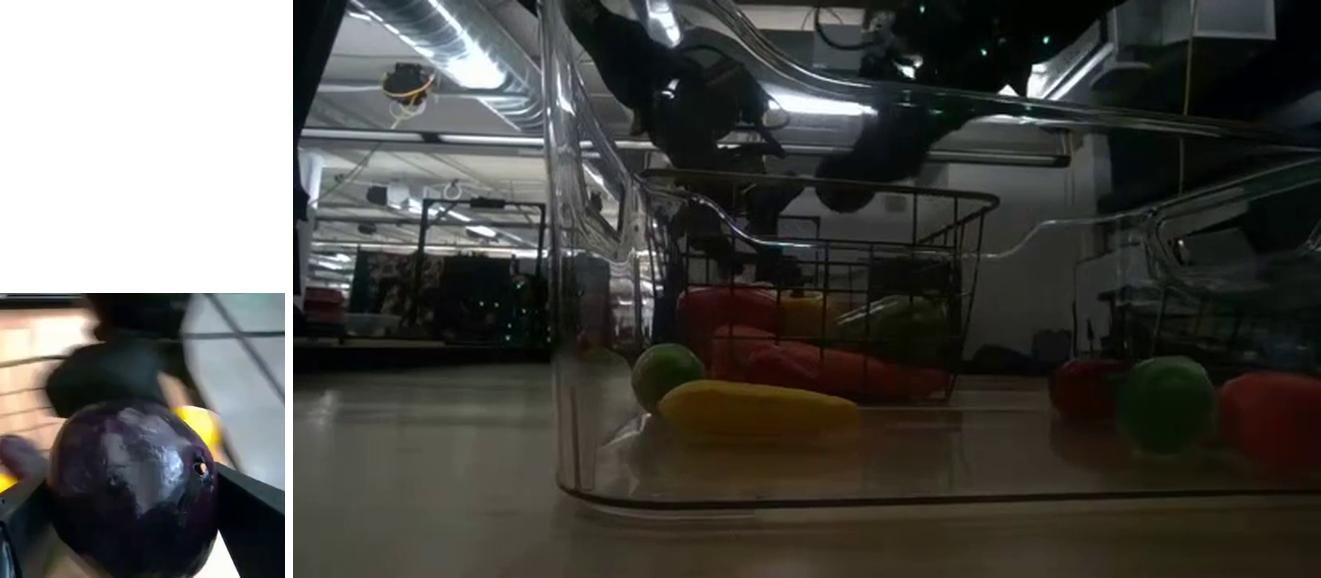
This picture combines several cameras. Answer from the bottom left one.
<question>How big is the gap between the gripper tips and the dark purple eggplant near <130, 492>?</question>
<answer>0.039 metres.</answer>
